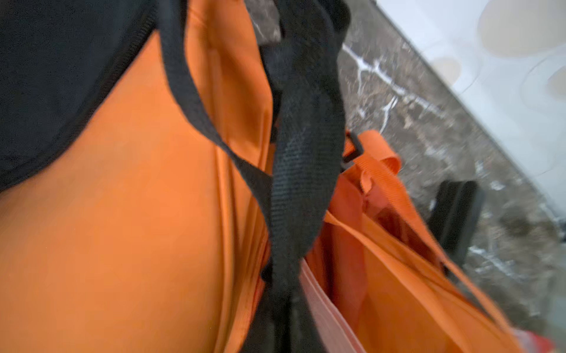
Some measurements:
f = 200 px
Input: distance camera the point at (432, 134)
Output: About 30.7 cm.
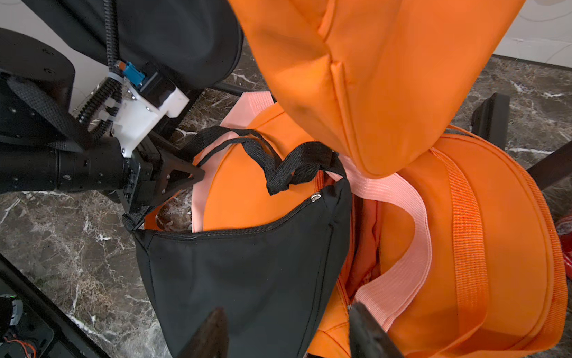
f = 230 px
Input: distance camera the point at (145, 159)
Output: About 26.5 cm.
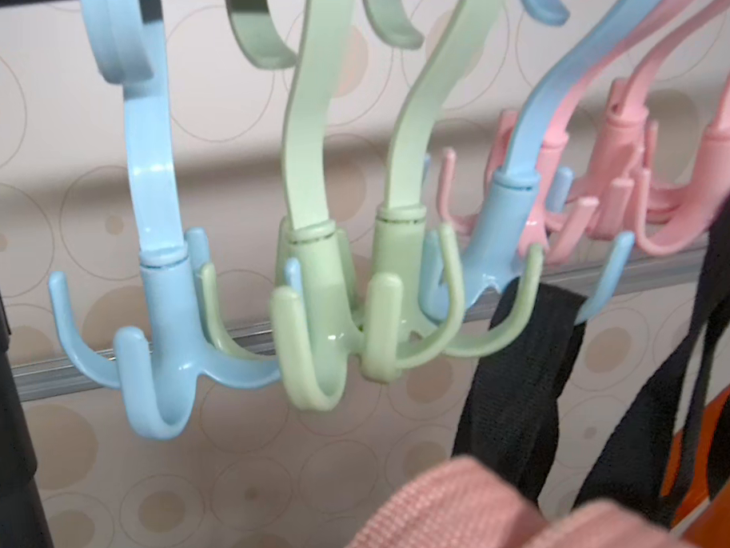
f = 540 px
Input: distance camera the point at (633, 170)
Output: About 22.7 cm.
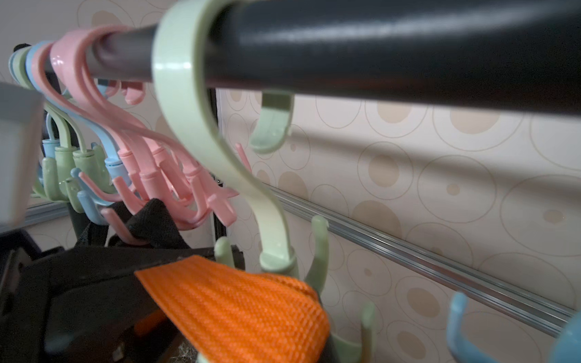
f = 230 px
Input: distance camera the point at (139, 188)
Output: About 17.0 cm.
